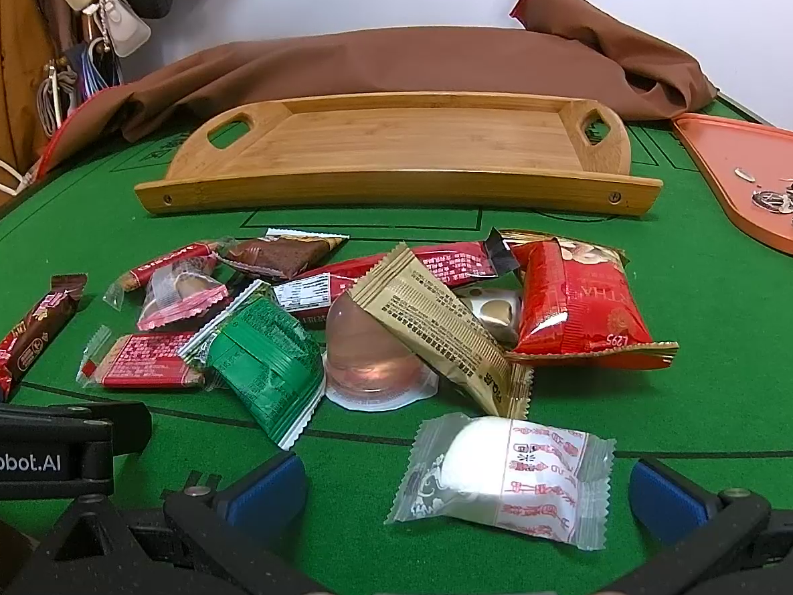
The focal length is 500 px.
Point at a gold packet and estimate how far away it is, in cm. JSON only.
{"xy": [446, 328], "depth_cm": 17.7}
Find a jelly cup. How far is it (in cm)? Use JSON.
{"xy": [369, 361], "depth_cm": 17.8}
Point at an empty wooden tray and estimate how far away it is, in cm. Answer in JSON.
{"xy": [406, 144], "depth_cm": 39.1}
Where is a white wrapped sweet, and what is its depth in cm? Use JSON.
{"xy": [506, 475], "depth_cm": 13.7}
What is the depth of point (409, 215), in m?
0.306
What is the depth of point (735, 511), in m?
0.077
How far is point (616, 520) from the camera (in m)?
0.145
